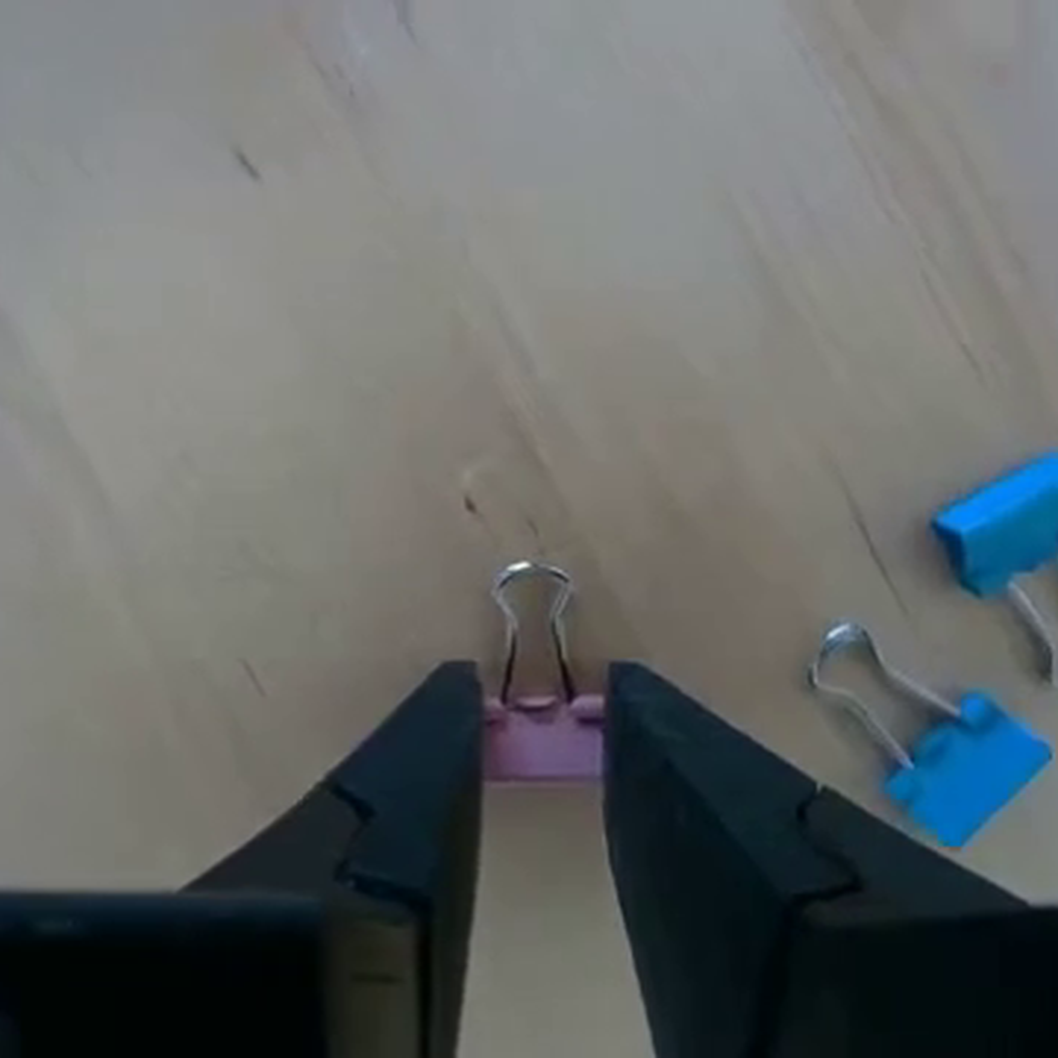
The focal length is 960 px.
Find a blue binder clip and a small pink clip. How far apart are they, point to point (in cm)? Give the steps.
Blue binder clip: pixel (977, 759), depth ≈ 10.4 cm
Small pink clip: pixel (545, 730), depth ≈ 10.8 cm
Gap across the image ≈ 4.7 cm
Depth gap = 10.8 - 10.4 = 0.4 cm
Straight-line distance = sqrt(gap across the image^2 + depth gap^2) = sqrt(4.7^2 + 0.4^2) = 4.7 cm
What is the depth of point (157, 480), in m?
0.108
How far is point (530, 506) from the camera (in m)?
0.106
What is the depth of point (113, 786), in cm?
11.2
